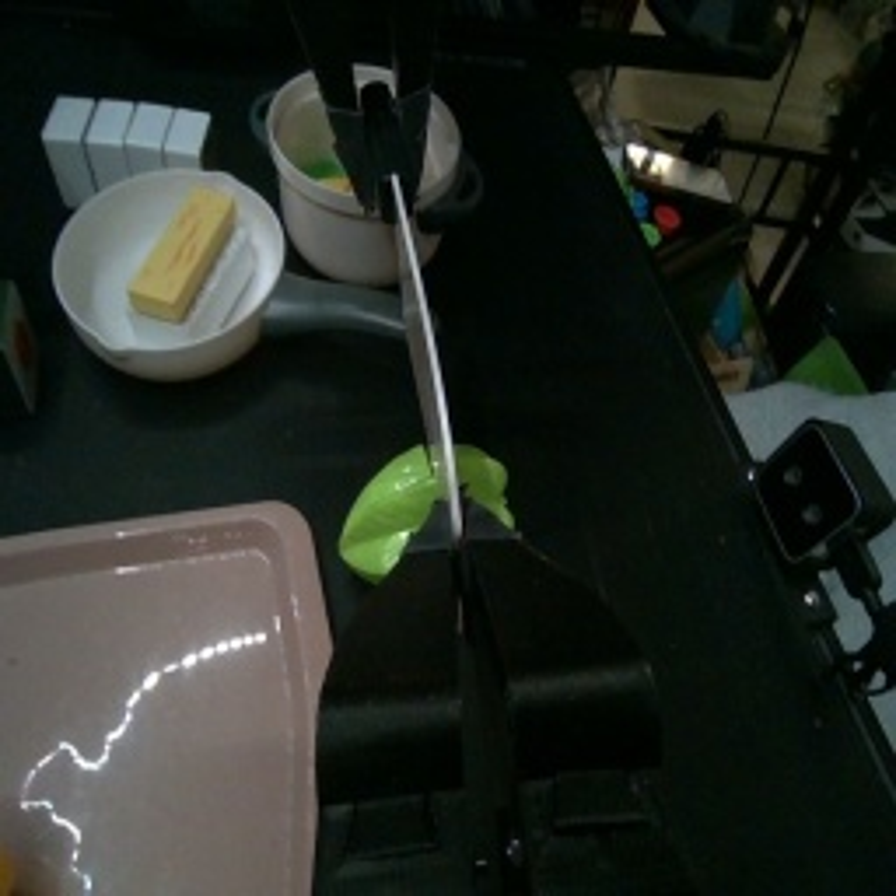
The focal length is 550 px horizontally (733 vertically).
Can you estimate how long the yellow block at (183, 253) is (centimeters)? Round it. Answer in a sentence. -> The maximum extent of the yellow block at (183, 253) is roughly 7 cm.
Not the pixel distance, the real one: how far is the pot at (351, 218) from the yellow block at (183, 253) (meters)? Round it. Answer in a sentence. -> Going straight from the pot at (351, 218) to the yellow block at (183, 253) covers 0.09 m.
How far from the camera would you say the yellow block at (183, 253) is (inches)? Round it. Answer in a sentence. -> From the lens, the yellow block at (183, 253) is about 11 in away.
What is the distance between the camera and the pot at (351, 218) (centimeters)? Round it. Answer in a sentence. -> Measured from the camera, the pot at (351, 218) is 31 cm away.
